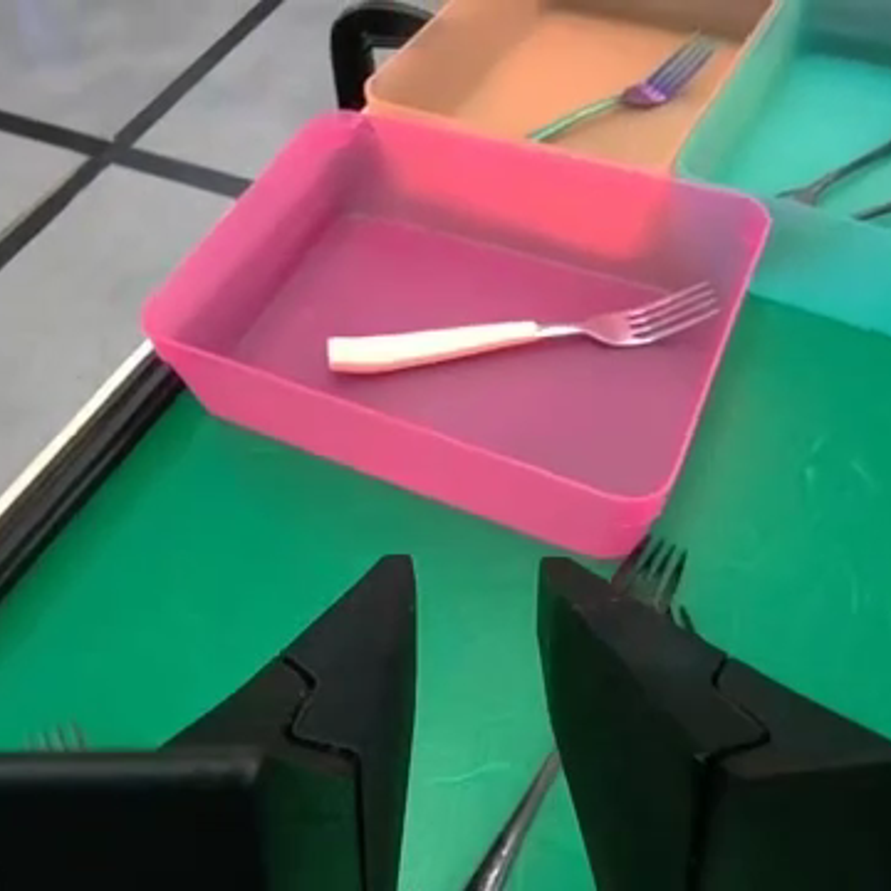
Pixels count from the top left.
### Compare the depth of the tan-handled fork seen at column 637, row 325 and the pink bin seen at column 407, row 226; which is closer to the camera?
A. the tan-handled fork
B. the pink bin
A. the tan-handled fork

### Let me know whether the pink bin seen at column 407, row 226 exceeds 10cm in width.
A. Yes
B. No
A. Yes

